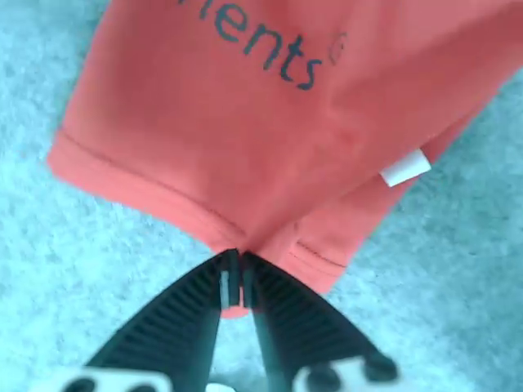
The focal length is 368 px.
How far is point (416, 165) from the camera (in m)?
0.150
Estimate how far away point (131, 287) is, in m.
0.191
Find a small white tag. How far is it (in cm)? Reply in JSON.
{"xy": [406, 168], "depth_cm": 15.0}
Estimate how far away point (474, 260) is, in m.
0.189
